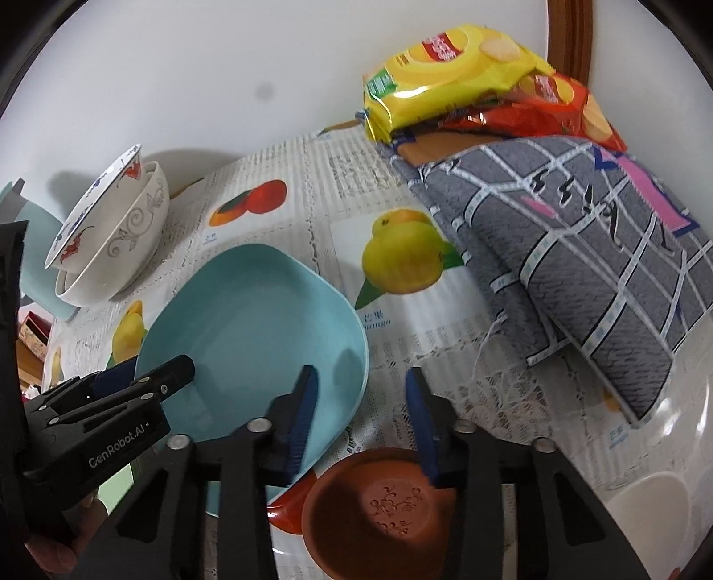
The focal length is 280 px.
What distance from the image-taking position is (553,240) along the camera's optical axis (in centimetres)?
10.0

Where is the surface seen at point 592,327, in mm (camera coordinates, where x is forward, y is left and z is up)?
(81, -92, -9)

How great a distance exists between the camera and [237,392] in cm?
14.6

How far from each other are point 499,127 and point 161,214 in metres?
0.349

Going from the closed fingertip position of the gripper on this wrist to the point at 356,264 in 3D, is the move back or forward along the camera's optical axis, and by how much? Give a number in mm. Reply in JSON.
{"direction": "forward", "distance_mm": 49}

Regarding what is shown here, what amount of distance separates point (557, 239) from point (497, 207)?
0.035 meters

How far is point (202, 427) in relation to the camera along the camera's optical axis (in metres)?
0.137

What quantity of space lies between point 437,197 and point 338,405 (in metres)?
0.134

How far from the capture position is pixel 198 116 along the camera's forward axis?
23.9cm

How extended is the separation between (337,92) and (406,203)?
0.704 ft

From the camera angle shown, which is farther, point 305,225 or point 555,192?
point 305,225

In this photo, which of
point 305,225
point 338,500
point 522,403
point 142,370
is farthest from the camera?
point 305,225

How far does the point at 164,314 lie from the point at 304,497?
0.482ft

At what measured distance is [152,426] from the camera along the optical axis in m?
0.087

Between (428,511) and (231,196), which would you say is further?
(231,196)

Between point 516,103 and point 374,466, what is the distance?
0.303 m

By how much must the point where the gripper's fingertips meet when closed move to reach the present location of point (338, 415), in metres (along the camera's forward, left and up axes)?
(0.000, 0.013, -0.019)

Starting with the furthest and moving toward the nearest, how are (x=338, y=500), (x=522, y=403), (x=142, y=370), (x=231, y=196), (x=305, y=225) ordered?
(x=231, y=196) → (x=305, y=225) → (x=142, y=370) → (x=522, y=403) → (x=338, y=500)

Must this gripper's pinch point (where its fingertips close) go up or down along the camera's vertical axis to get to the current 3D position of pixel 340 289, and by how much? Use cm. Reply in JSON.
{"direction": "up", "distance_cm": 4.6}

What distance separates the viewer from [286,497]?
11.6 cm

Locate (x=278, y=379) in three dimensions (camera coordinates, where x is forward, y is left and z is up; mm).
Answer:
(145, 47, -42)

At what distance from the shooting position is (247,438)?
0.068 metres

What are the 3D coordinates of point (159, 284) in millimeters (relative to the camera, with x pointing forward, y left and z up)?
(202, 187, 18)

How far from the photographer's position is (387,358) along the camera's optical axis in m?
0.146

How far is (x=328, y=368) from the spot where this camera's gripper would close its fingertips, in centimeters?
2.2

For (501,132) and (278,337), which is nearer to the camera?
(278,337)

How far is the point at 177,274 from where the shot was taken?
0.669ft
